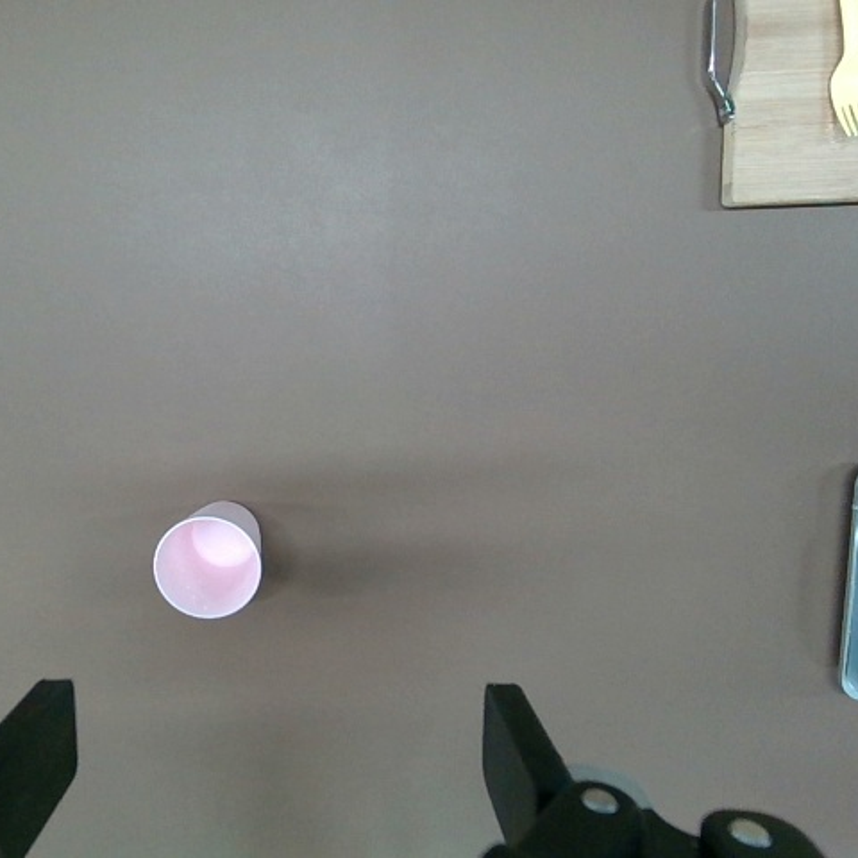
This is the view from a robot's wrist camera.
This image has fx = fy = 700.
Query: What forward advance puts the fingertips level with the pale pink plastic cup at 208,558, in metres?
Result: Roughly 0.402 metres
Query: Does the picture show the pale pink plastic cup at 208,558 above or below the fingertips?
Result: Above
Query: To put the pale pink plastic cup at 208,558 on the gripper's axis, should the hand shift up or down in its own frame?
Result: Down
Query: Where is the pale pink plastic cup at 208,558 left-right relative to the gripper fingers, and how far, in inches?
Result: 3.5 inches to the left
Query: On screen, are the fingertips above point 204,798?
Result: Yes
